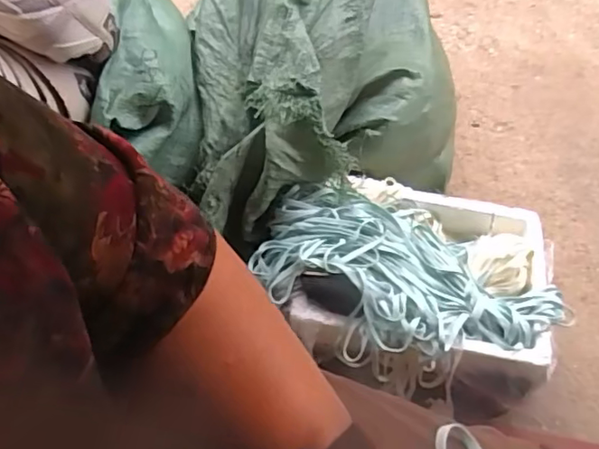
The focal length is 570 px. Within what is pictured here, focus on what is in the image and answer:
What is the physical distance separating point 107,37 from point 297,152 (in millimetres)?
280

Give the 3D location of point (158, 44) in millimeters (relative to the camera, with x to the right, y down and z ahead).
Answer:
(-191, -245, 766)

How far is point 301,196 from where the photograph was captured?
2.673 ft

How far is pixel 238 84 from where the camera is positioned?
0.834 m

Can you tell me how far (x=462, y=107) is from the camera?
1.242 metres

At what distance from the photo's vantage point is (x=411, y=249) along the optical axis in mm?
778

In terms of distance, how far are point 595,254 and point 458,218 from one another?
1.108 ft

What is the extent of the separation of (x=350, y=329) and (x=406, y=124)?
1.079ft

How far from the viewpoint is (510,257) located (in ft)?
2.581

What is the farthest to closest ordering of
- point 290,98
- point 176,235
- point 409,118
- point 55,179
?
point 409,118, point 290,98, point 176,235, point 55,179

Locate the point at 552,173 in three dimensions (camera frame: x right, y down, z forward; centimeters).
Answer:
(50.8, -10.2, 113.1)

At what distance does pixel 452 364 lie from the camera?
0.743 meters

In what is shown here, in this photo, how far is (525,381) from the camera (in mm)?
753

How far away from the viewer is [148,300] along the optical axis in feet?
1.001

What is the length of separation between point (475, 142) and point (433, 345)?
0.613m

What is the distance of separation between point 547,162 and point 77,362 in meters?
1.107

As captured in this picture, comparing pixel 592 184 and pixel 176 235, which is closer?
pixel 176 235

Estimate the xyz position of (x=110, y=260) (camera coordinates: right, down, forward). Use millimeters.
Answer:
(-92, 17, 281)

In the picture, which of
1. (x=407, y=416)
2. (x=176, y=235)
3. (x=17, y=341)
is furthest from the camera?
(x=407, y=416)

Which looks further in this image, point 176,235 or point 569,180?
point 569,180

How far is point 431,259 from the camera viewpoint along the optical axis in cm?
77.3

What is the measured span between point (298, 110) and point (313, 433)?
51.2 cm

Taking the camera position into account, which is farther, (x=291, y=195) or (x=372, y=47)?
(x=372, y=47)
